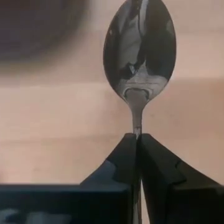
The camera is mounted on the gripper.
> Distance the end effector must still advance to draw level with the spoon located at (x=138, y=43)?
15 millimetres
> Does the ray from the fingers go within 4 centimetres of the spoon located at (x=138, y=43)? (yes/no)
no
